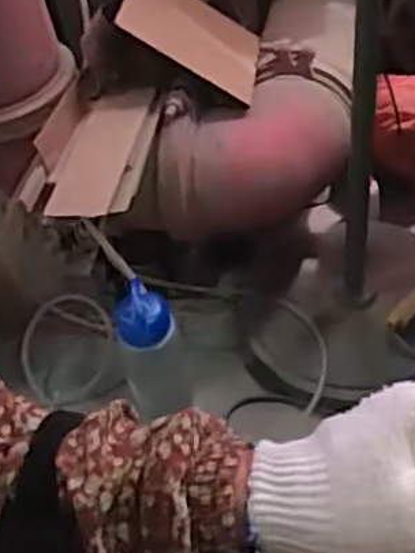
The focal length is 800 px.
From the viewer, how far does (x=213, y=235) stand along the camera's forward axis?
133.4 centimetres

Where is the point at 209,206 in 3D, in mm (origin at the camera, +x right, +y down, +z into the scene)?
(5, -114, 1298)

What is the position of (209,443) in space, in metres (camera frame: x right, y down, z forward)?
(0.002, 0.080, 0.399)

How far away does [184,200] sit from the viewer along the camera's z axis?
1291 millimetres

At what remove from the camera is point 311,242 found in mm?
1469

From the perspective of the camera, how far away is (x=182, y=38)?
4.028 feet

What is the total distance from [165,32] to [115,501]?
0.962 metres

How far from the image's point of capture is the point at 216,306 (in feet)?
4.774

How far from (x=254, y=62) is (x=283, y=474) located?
1015 mm

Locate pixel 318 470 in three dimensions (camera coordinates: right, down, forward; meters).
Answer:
(0.052, 0.089, 0.374)

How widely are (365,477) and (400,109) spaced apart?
1.206m

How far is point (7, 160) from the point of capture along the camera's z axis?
3.997 ft

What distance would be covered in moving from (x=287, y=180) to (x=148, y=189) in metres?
0.219

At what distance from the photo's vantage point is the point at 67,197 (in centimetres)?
110.0

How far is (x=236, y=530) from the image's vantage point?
377 mm

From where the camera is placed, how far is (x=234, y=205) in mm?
1292
